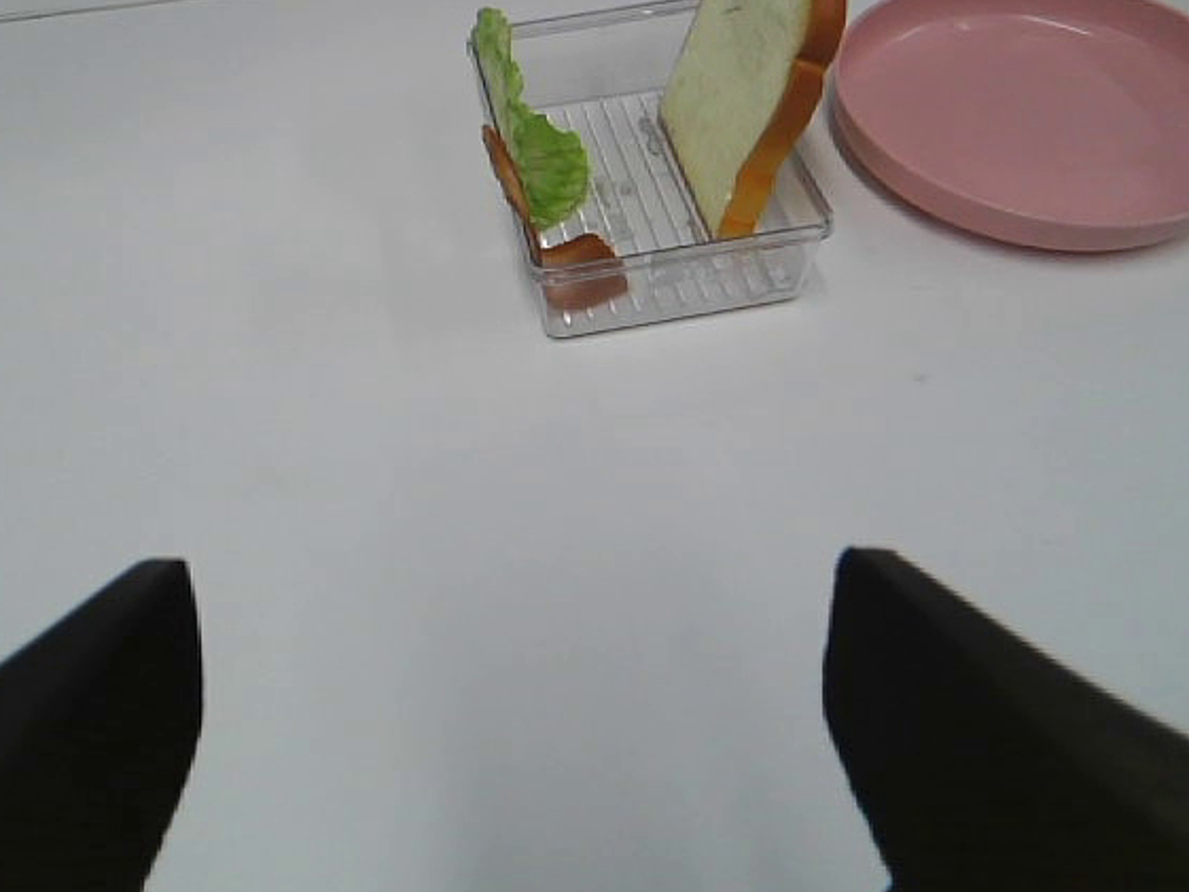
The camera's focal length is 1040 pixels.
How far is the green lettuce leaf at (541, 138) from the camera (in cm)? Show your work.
Actual span: about 10.6 cm
Endpoints: (495, 9), (569, 214)
Span in the image = sqrt((569 - 495)^2 + (214 - 9)^2) = 218 px
Depth = focal length * actual span / span in the image = 1040 * 10.6 / 218 = 50.6 cm
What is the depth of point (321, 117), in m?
0.592
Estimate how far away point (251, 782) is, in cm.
35.2
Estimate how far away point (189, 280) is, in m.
0.510
